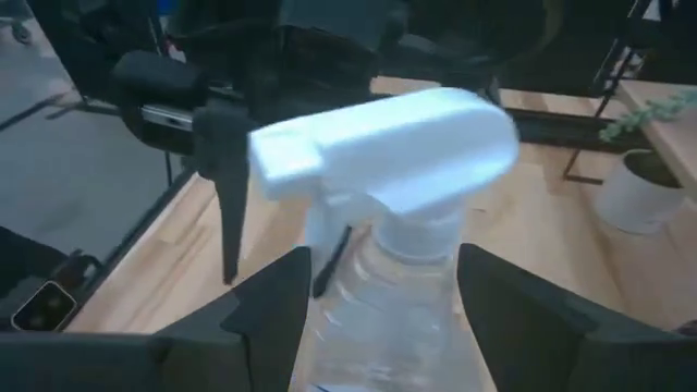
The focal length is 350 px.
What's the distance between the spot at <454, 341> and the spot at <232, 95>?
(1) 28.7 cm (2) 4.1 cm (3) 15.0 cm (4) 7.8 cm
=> 1
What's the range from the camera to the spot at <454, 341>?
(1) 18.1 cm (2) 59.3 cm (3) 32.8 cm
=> 3
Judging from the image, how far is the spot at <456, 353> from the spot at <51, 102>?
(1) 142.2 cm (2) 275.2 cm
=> 2
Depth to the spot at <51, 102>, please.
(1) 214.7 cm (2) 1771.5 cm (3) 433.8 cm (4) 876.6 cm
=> 1
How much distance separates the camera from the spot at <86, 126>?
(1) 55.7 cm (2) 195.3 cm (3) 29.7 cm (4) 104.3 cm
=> 2
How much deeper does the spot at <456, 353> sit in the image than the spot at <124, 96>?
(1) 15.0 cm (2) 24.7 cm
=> 1
